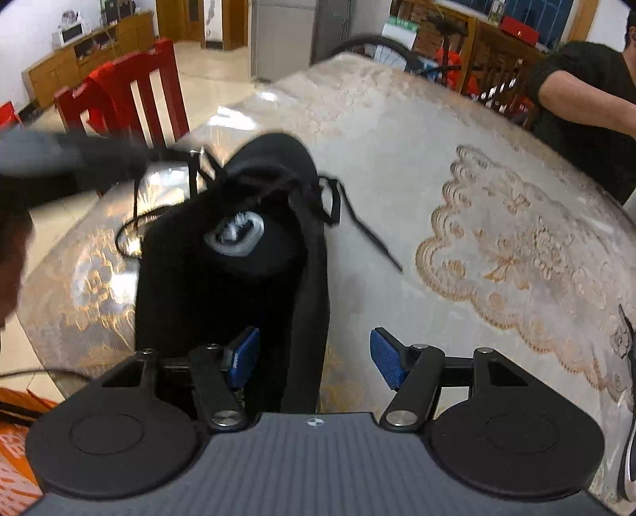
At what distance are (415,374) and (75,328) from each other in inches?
10.83

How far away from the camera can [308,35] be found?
1.513 metres

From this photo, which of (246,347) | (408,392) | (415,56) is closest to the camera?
(408,392)

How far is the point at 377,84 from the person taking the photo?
505mm

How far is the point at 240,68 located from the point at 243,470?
2.775 metres

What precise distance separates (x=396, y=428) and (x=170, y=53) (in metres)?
0.928

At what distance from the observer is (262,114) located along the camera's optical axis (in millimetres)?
395

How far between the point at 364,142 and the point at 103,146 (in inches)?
13.28

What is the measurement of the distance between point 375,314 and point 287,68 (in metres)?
2.109

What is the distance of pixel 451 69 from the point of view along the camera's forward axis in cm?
114.7

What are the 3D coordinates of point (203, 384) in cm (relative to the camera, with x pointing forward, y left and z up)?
(6.9, 2.9, -3.2)

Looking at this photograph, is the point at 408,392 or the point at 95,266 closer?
the point at 408,392

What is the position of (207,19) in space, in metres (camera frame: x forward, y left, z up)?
(2.221, 1.168, 2.579)

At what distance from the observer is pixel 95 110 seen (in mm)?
510

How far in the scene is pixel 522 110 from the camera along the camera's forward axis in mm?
1067

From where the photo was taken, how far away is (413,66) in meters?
1.200

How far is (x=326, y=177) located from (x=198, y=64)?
9.460 ft

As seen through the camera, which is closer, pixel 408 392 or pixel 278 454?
pixel 278 454

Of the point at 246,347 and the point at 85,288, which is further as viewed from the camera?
the point at 85,288

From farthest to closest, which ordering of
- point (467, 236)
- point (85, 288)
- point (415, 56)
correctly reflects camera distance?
point (415, 56) > point (467, 236) > point (85, 288)

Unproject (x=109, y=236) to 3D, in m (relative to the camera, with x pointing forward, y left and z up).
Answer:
(0.254, 0.216, 0.025)

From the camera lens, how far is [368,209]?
305mm

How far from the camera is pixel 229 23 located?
2.184m
